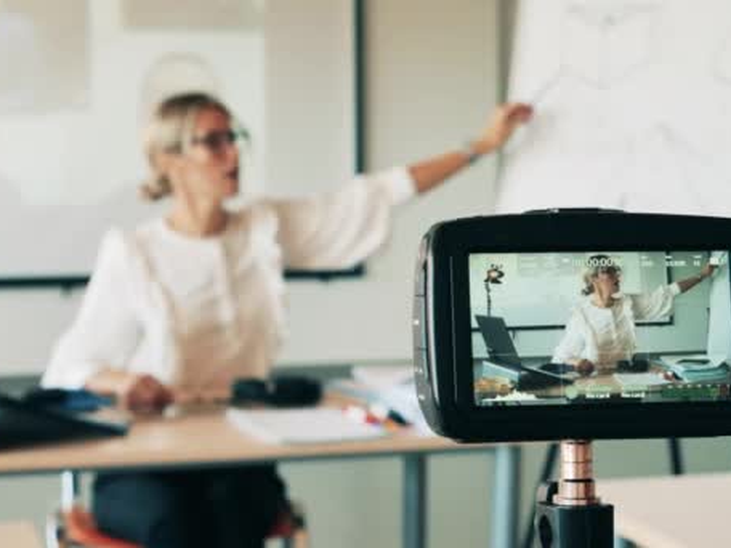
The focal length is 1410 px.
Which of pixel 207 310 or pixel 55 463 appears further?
pixel 207 310

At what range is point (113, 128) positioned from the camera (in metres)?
3.37

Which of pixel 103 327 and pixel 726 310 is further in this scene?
pixel 103 327

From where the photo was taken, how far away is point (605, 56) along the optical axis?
2.84 meters

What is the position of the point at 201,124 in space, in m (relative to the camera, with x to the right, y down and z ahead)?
(-0.32, -0.30, 2.78)

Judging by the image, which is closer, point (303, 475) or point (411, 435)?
point (411, 435)

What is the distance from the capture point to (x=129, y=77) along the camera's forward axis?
3.37 m

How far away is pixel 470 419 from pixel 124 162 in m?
2.64

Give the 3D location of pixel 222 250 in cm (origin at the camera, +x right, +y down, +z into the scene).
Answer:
(-28, -5, 277)

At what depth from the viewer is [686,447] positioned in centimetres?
359

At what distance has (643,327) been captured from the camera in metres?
0.90

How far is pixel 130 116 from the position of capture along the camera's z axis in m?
3.37

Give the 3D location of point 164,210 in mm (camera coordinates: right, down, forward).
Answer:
(-481, -151, 3374)

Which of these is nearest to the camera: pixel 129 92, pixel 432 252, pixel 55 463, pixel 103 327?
pixel 432 252

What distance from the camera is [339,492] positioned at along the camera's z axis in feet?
12.0

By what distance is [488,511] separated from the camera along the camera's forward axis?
3755 mm

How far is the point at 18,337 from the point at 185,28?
0.84 metres

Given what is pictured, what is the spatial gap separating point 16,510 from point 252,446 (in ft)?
4.86

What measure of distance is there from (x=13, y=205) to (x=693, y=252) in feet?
8.70

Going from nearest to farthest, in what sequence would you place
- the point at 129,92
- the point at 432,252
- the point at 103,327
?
the point at 432,252 < the point at 103,327 < the point at 129,92

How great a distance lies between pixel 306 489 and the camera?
362cm

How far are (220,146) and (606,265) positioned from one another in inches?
77.2

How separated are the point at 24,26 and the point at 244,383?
1227 mm
